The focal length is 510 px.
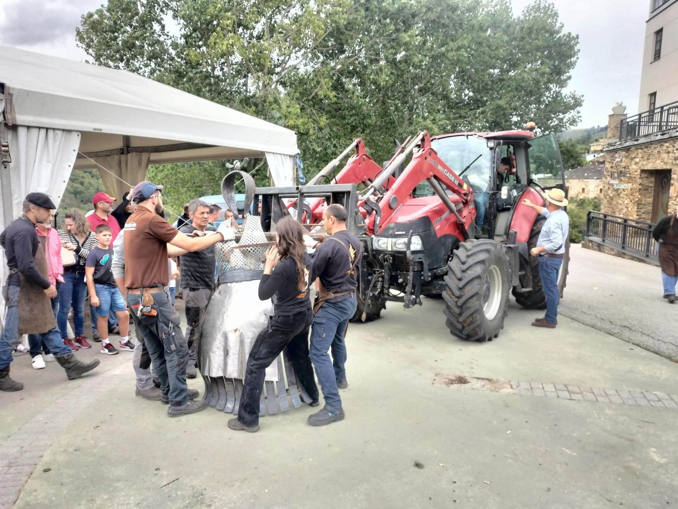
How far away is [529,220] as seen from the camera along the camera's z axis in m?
7.14

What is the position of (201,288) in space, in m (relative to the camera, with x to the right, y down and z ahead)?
(-1.34, 0.33, 4.91)

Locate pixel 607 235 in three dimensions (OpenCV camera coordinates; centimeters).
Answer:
(801, -56, 1524)

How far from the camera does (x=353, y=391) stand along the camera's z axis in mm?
4592

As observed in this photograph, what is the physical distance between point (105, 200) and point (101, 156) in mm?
4450

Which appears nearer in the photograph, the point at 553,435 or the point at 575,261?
the point at 553,435

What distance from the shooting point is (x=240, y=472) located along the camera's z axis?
327 cm

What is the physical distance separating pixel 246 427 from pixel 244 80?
1335 cm

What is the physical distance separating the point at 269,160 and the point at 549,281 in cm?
507

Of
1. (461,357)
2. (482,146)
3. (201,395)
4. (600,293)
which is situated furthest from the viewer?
(600,293)

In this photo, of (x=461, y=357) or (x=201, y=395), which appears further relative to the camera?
(x=461, y=357)

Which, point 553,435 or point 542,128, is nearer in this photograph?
point 553,435

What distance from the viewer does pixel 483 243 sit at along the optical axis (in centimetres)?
601

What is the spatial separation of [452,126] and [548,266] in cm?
1448

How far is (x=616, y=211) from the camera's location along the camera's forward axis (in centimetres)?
2095

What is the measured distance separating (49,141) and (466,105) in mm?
17815

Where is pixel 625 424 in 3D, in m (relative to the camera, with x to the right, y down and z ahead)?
(2.26, 1.34, 4.02)

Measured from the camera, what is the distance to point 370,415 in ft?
13.5

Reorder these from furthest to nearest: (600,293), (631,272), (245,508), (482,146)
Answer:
1. (631,272)
2. (600,293)
3. (482,146)
4. (245,508)

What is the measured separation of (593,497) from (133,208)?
3944 millimetres

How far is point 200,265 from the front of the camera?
4.90 m

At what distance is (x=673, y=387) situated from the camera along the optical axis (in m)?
4.77

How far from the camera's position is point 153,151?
10.2m
